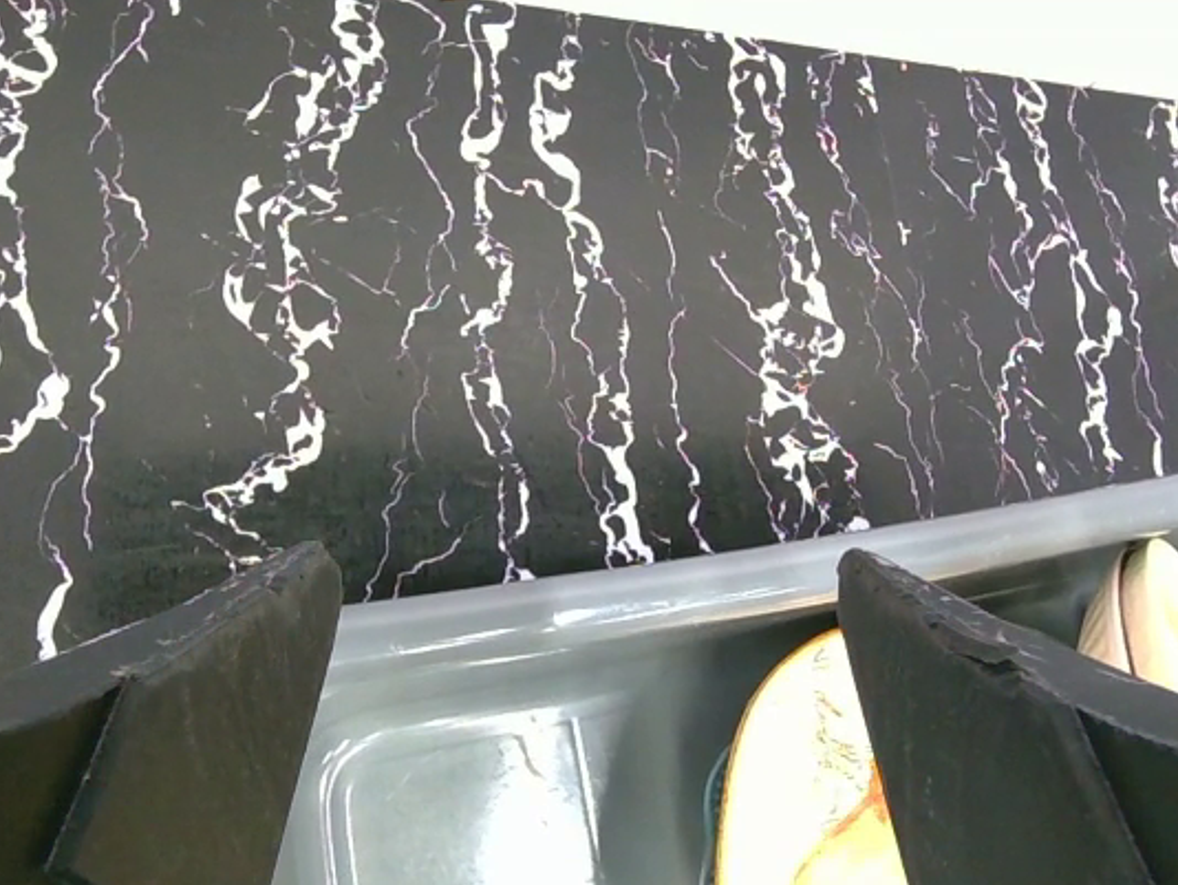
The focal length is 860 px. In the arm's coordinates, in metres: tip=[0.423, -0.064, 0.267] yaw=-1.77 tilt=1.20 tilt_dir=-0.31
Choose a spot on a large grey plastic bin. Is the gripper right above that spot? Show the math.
Large grey plastic bin: at (495, 826)
Spot straight below the gripper: (491, 641)
Error right in the image ~ 0.029 m
Error up in the image ~ -0.062 m
Image right, in the arm's axes = (cos(yaw), sin(yaw)) = (cos(-1.77), sin(-1.77)) = (-0.198, -0.980)
Image up, in the arm's axes = (-sin(yaw), cos(yaw)) = (0.980, -0.198)
Move = error right * image right + error up * image up = 0.029 * (-0.198, -0.980) + (-0.062) * (0.980, -0.198) = (-0.067, -0.016) m
New position = tip + move = (0.423, -0.064) + (-0.067, -0.016) = (0.356, -0.080) m
Length of the move = sqrt((-0.067)**2 + (-0.016)**2) = 0.069 m
Lined up (within 0.02 m)? 0.069 >= 0.02, so no
